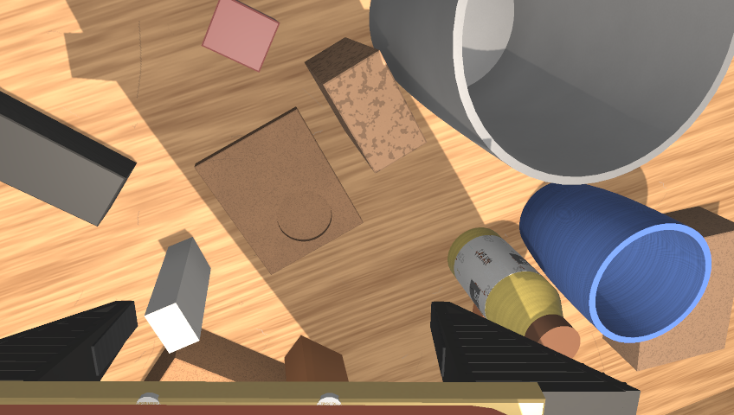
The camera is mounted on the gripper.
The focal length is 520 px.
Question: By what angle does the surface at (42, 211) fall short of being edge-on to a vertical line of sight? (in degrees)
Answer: 90°

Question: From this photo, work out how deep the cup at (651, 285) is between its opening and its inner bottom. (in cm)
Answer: 10.7 cm

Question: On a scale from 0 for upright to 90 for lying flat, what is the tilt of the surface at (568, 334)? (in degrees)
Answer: 90°

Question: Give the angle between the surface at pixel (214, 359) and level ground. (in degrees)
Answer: 90°

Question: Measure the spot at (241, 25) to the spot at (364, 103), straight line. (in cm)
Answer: 7.5 cm

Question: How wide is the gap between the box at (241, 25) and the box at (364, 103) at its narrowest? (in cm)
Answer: 2.7 cm

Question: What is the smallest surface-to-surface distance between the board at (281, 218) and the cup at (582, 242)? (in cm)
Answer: 12.8 cm

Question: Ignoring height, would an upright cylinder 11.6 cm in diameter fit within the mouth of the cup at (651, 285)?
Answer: no

